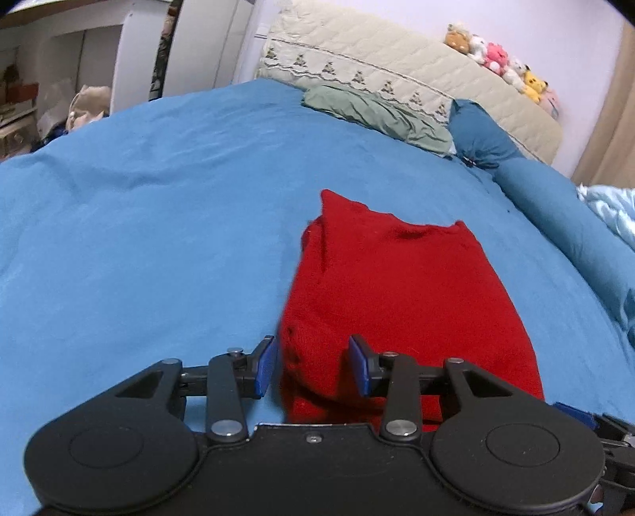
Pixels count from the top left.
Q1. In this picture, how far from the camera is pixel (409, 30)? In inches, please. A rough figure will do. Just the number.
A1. 42

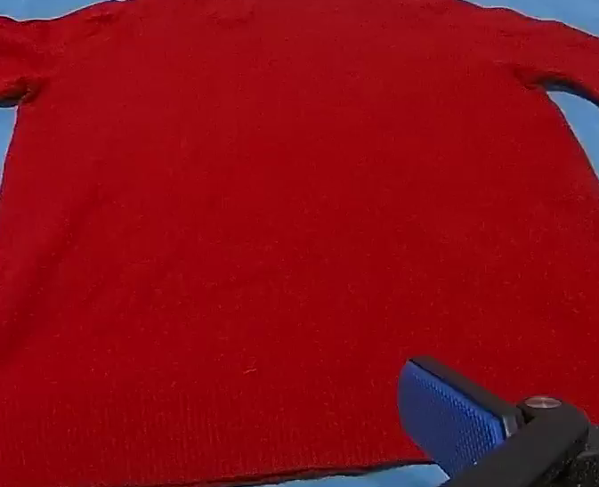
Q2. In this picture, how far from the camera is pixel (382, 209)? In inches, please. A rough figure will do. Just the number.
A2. 17

